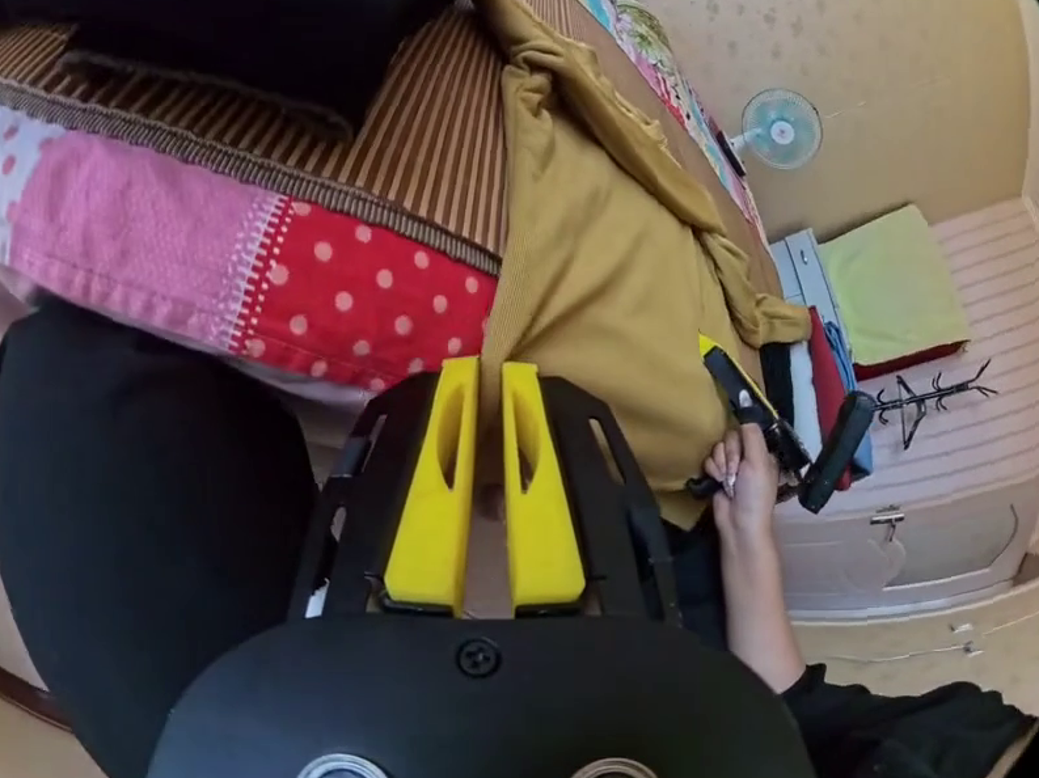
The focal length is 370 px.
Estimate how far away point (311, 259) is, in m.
0.156
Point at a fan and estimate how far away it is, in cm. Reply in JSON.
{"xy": [780, 129], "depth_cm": 116.9}
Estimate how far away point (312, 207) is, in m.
0.159
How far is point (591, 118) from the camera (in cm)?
32.0
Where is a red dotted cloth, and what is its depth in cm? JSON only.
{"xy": [340, 299], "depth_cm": 16.7}
